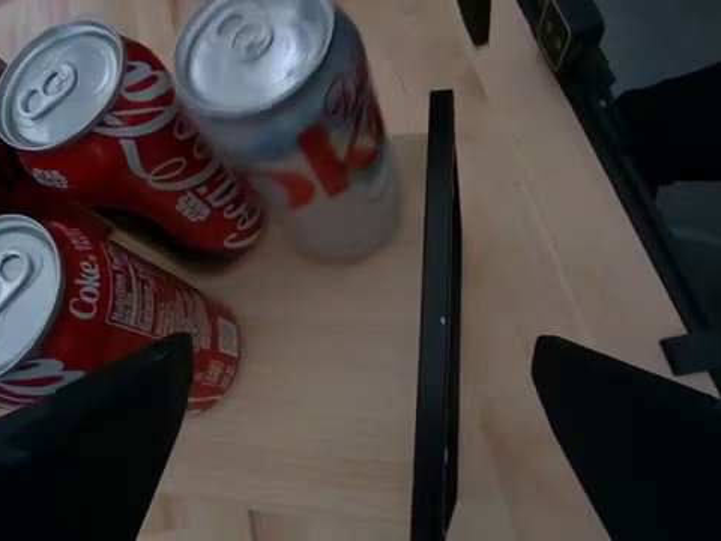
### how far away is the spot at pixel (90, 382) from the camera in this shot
76 mm.

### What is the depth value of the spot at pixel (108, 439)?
70 mm.

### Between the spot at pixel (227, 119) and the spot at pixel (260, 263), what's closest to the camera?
The spot at pixel (227, 119).

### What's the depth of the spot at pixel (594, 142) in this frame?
400 mm.

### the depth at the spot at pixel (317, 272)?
252 mm.

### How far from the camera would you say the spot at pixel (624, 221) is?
377 mm.

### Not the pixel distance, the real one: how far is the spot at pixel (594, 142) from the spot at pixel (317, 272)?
275 mm.

